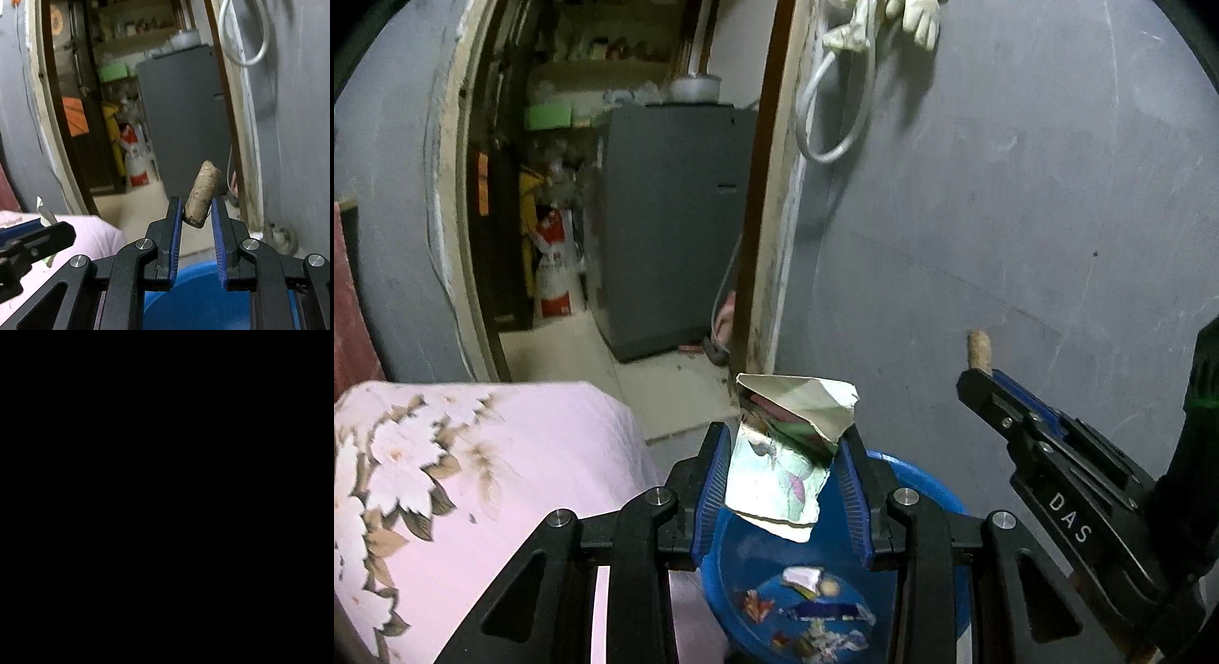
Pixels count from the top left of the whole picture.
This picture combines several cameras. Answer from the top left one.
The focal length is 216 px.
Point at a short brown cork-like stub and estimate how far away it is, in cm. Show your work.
Pixel: (203, 198)
Opposite edges: (191, 190), (212, 197)
Size in the image = √((212 − 191)² + (197 − 190)²) = 22 px
Physical size ≈ 1.3 cm
Distance = focal length × physical size ÷ size in the image = 216 × 1.3 ÷ 22 = 12.8 cm
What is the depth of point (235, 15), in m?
0.647
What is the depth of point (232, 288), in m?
0.068
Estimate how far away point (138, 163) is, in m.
1.623
